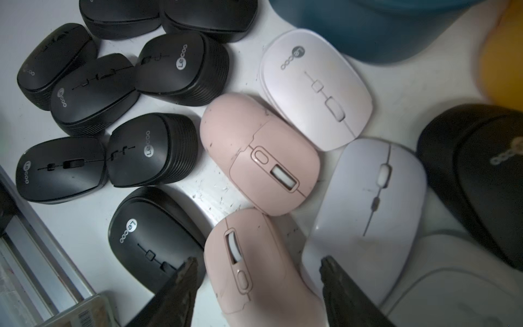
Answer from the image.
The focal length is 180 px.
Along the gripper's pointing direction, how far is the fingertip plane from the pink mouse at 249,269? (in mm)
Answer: 12 mm
